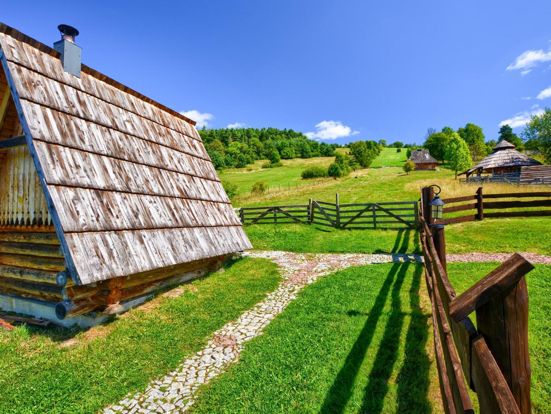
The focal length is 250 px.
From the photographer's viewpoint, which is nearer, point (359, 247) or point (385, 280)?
point (385, 280)

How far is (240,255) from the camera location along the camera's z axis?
413 inches

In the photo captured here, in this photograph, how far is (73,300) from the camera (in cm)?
479

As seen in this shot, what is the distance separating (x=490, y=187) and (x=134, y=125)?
83.7 ft

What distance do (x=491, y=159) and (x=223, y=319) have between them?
133 feet

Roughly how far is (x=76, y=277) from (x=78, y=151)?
104 inches

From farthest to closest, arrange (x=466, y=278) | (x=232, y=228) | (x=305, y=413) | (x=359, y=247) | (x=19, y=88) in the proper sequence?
(x=359, y=247) → (x=232, y=228) → (x=466, y=278) → (x=19, y=88) → (x=305, y=413)

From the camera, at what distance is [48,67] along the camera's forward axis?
5527mm

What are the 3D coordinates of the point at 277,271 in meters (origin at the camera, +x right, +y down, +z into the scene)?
(0.08, 2.14, 8.49)

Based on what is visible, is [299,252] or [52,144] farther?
[299,252]

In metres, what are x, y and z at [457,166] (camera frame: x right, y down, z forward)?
(30.27, -6.66, 42.19)

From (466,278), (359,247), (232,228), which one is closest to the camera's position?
(466,278)

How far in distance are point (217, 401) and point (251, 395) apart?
45cm

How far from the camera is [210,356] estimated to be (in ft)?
13.9

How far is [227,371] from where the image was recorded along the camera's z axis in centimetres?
385

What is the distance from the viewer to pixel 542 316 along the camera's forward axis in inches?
171

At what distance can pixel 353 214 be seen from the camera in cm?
1884

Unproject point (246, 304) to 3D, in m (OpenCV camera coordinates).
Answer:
(-0.70, 2.32, 6.07)

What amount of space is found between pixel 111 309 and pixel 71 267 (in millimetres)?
1387

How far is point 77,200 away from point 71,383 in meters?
2.99

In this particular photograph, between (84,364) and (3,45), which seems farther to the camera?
(3,45)

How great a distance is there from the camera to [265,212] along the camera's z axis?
16781 mm

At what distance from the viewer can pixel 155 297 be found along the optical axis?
6410 millimetres
